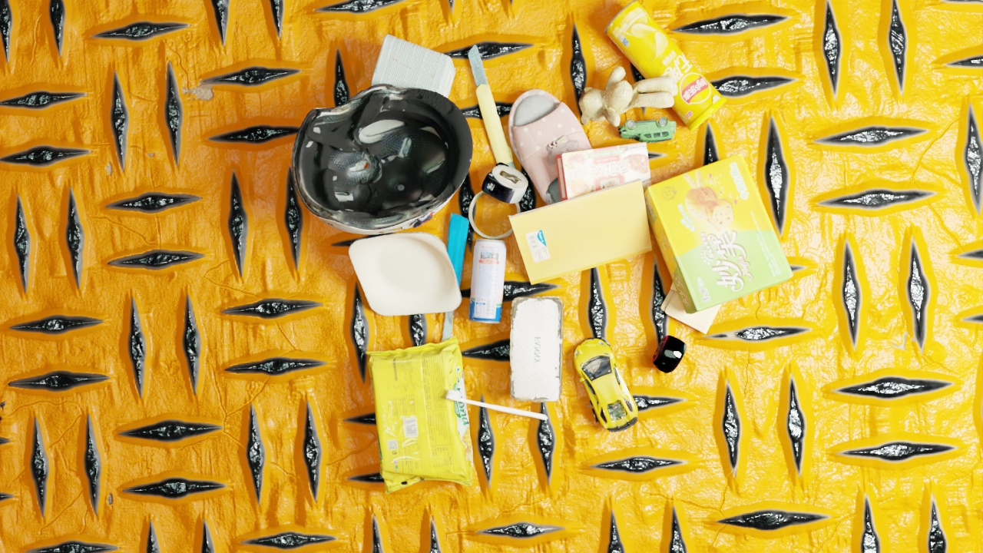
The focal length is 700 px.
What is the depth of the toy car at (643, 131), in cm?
112.6
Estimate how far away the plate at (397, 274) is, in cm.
113.9
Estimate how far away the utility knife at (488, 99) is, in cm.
116.1
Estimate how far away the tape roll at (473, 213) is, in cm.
116.5
